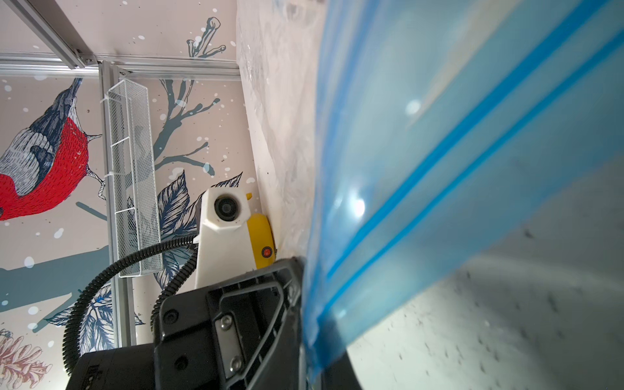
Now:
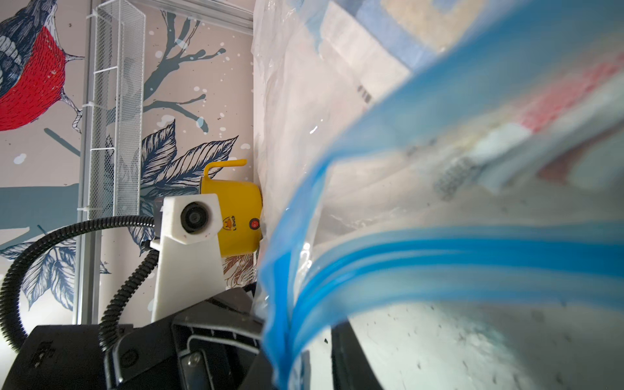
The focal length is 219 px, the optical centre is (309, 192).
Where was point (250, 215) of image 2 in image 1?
[261, 243]
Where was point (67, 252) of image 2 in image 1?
[105, 310]
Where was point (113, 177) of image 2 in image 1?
[137, 233]
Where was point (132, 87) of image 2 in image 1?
[144, 151]
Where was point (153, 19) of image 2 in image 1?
[154, 88]
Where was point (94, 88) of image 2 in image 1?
[112, 159]
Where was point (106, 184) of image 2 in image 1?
[132, 240]
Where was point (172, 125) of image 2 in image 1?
[182, 175]
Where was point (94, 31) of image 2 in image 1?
[107, 111]
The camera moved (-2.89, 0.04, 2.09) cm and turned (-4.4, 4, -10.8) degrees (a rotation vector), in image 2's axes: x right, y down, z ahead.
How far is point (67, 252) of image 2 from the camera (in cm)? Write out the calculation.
Match in image 1: (105, 310)
Lens distortion: small, but non-square pixels can throw off triangulation
Depth ≈ 50.1 cm
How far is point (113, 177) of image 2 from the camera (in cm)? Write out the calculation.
Match in image 1: (137, 233)
Lens distortion: small
Without the rotation = (137, 233) rotated by (4.4, -4, 10.8) degrees = (109, 182)
Disparity in y = 182 - 177 = 5 px, too small to triangulate
Depth ≈ 50.1 cm
